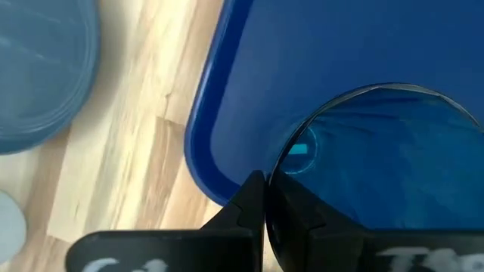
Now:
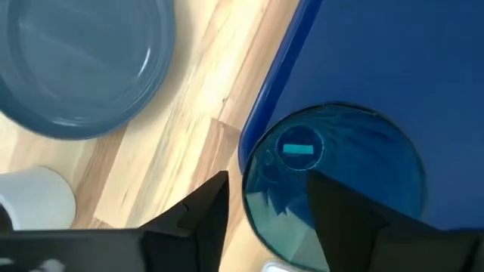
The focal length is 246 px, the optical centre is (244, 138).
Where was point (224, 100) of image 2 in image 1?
[167, 95]
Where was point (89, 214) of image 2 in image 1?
[42, 232]
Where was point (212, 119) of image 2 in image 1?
[158, 117]
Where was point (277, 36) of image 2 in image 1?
[216, 21]
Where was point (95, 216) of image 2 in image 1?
[48, 233]
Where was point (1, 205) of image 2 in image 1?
out of view
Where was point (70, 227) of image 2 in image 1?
[23, 247]
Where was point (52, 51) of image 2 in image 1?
out of view
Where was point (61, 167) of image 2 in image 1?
[5, 184]
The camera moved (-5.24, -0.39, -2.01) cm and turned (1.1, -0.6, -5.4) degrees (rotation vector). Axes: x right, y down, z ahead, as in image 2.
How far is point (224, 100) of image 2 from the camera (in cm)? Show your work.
Match in image 1: (167, 95)
Lens distortion: small
Corrected for the turn = (167, 95) rotated by (-1.1, 0.6, 5.4) degrees = (174, 93)
Parallax in x = 174 - 224 = -50 px
Pixels from centre = 174 - 244 = -70 px
Depth = (focal length * move right - pixels from centre * move ahead) / parallax = (246 * (-5.24) - (-70) * (-2.01)) / (-50) = (-1289.04 - 140.7) / (-50) = -1429.74 / (-50) = 28.6 cm
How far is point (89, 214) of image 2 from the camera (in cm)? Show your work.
Match in image 1: (42, 232)
Lens distortion: small
Corrected for the turn = (42, 232) rotated by (-1.1, 0.6, 5.4) degrees = (37, 217)
Parallax in x = 37 - 89 = -52 px
Pixels from centre = 37 - 244 = -207 px
Depth = (focal length * move right - pixels from centre * move ahead) / parallax = (246 * (-5.24) - (-207) * (-2.01)) / (-52) = (-1289.04 - 416.07) / (-52) = -1705.11 / (-52) = 32.8 cm
